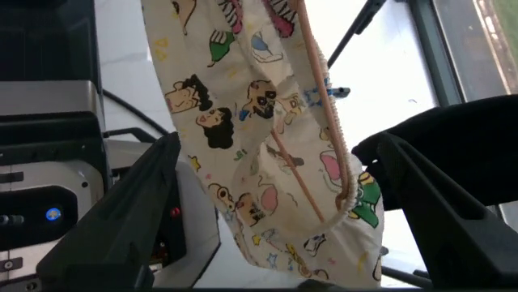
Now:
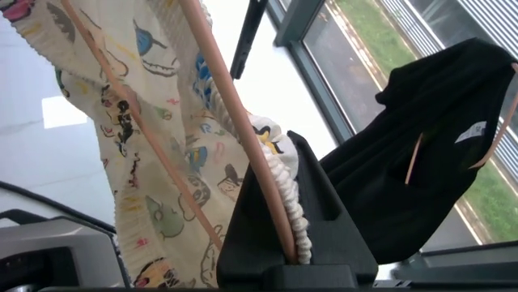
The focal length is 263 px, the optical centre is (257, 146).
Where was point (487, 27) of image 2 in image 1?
out of view
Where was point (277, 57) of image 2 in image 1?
[395, 12]
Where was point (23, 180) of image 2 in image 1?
[140, 104]
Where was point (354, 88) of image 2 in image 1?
[491, 61]
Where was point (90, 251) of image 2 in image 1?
[190, 177]
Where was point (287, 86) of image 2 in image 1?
[399, 48]
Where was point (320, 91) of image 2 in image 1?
[440, 59]
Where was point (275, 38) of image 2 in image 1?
out of view
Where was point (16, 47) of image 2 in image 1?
out of view
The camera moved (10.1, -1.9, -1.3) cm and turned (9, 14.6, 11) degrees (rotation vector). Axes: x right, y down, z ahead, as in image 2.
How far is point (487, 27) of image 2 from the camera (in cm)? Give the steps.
In image 1: out of view, so can't triangulate
Depth by eye: about 83.8 cm
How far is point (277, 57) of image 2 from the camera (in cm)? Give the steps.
In image 1: (395, 12)
Lens distortion: small
Corrected for the turn = (395, 12) rotated by (-9, -14.6, -11) degrees = (293, 54)
Disparity in x = 293 - 277 = 16 px
Pixels from centre = 293 - 257 = 36 px
Depth = (focal length * move right - pixels from centre * move ahead) / disparity = (263 * 10.1 - 36 * (-1.3)) / 16 = (2656.3 - (-46.8)) / 16 = 2703.1 / 16 = 168.9 cm
